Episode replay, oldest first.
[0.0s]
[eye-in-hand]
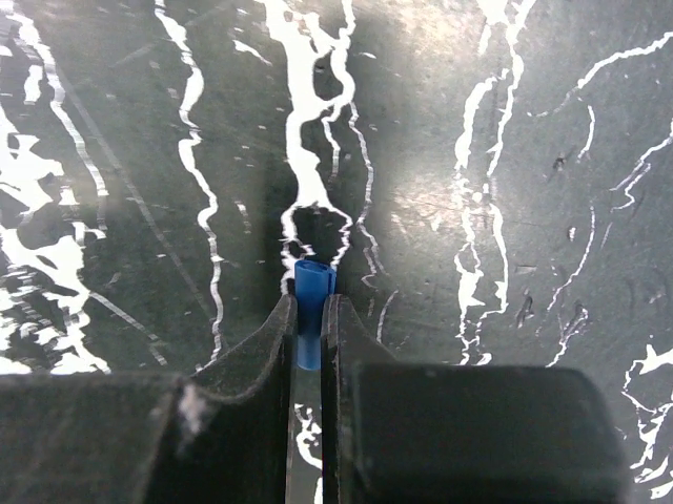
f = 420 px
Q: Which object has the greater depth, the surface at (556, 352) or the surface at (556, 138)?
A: the surface at (556, 352)
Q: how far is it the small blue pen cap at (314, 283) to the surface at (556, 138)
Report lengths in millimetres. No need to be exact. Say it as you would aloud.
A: ninety-one millimetres
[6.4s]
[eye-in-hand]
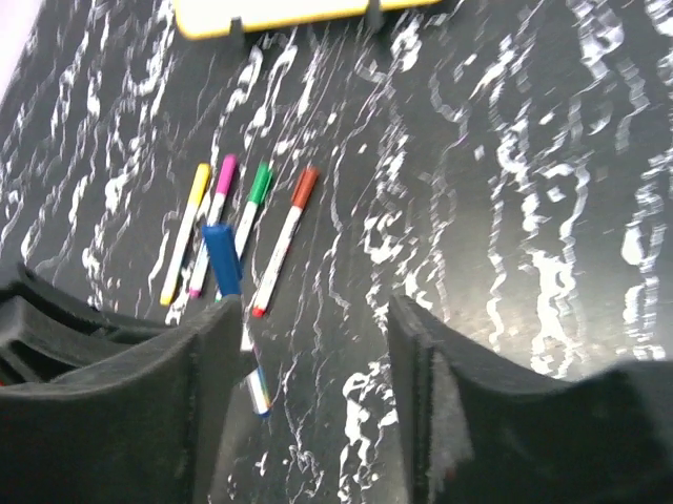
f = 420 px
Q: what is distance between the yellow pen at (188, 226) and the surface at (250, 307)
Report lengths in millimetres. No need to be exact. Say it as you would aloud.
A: one hundred nine millimetres
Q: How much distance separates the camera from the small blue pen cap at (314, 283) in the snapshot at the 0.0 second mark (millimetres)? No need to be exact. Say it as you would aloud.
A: one hundred thirty-eight millimetres
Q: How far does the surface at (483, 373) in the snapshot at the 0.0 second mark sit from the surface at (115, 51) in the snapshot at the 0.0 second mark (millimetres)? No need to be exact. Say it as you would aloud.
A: one hundred thirty-nine millimetres
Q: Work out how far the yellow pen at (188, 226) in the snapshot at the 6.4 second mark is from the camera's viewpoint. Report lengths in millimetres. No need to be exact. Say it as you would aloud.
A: four hundred six millimetres
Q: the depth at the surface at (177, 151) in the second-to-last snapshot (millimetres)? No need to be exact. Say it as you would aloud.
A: one hundred thirty-five millimetres
